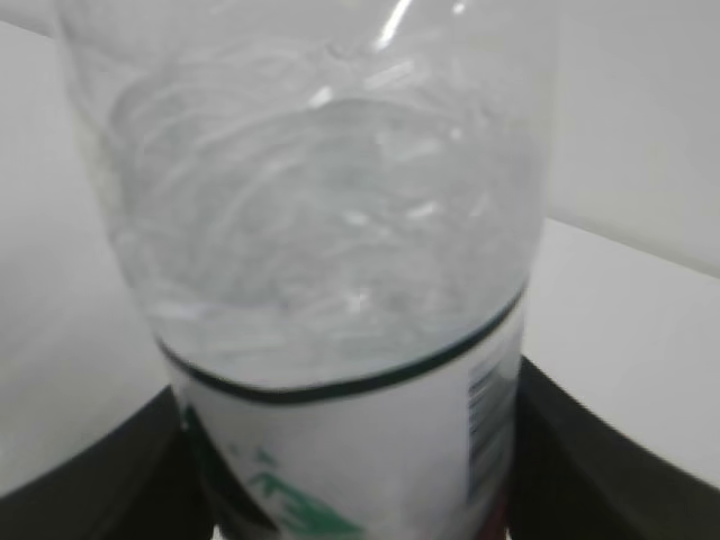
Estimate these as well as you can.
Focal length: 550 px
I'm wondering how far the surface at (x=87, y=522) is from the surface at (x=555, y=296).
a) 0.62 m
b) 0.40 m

b) 0.40 m

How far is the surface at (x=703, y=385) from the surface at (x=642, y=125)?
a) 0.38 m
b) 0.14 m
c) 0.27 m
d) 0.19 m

d) 0.19 m

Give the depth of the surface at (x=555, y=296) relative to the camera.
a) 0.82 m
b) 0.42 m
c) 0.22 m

b) 0.42 m

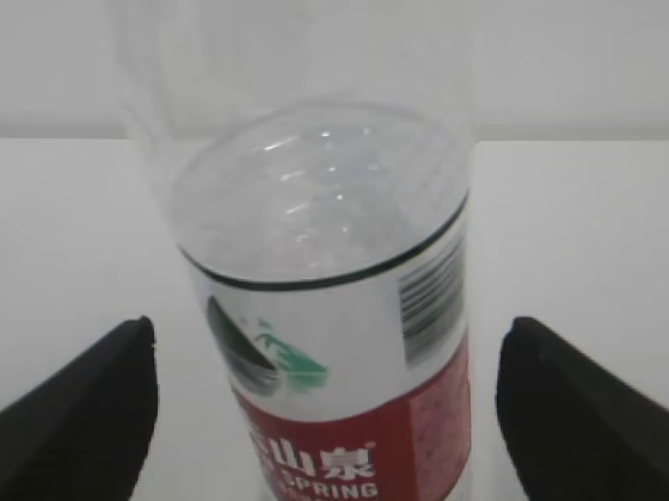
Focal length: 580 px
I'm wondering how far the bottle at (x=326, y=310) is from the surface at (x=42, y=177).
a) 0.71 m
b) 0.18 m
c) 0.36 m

c) 0.36 m

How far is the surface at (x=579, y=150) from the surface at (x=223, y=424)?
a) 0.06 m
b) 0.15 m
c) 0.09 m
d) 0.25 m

d) 0.25 m

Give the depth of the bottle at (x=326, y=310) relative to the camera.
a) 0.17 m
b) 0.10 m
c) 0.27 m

b) 0.10 m

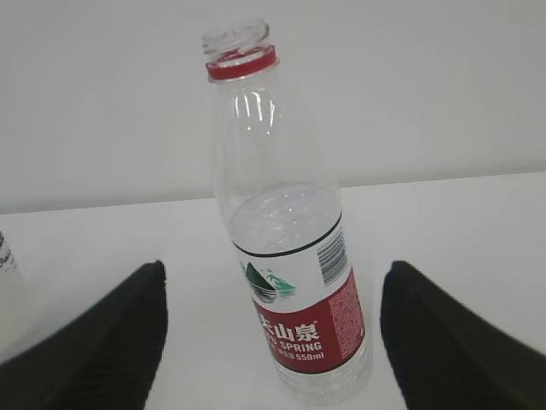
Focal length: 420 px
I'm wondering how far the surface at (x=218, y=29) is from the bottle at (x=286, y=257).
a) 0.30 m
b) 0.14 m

a) 0.30 m

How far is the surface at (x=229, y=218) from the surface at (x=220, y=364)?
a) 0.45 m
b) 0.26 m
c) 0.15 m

c) 0.15 m

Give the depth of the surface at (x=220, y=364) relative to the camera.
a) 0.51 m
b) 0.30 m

b) 0.30 m

